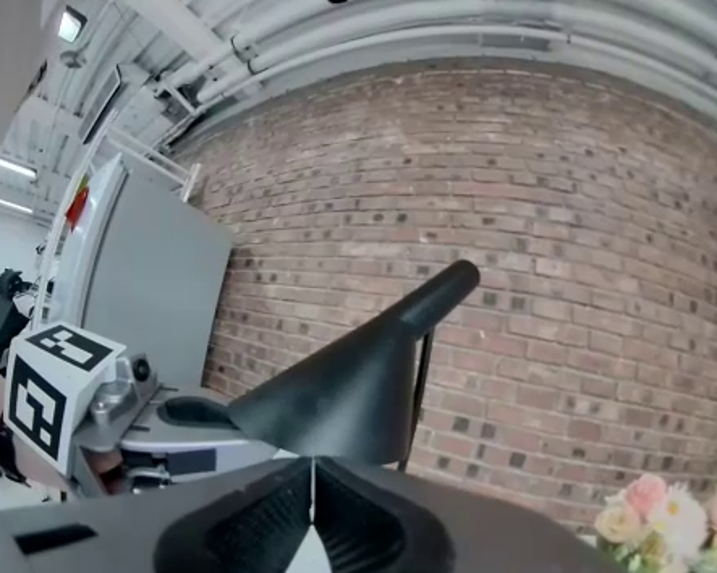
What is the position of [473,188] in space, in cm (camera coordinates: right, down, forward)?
(38.1, -32.6, 78.7)

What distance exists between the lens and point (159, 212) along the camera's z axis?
0.641 m

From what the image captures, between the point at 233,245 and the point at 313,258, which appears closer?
the point at 313,258

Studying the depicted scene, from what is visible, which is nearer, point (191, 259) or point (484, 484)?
point (484, 484)

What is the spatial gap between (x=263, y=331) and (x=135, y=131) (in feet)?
7.689

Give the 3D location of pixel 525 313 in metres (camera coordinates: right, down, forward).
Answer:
(0.463, 0.059, 0.631)

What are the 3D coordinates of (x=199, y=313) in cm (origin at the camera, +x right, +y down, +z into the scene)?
(-62.0, 9.0, 83.1)

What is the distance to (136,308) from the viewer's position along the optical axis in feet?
1.903

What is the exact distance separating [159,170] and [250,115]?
0.694m

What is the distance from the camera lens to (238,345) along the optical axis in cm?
89.7

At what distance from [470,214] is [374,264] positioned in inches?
13.50

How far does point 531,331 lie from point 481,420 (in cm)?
27.4

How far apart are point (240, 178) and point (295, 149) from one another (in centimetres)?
34.9

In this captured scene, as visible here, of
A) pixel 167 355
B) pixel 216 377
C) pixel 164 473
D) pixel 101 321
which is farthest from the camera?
pixel 216 377

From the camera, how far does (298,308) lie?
2.787ft

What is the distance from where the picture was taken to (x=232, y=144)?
135.5cm

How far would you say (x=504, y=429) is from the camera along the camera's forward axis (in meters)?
0.552

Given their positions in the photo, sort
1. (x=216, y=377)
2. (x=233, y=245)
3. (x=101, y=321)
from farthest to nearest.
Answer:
(x=233, y=245) → (x=216, y=377) → (x=101, y=321)

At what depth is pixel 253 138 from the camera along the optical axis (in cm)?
128.6

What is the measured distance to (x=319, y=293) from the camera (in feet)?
2.755

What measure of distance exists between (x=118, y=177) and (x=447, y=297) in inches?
34.59

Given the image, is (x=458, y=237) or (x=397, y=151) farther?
(x=397, y=151)

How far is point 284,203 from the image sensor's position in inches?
40.27
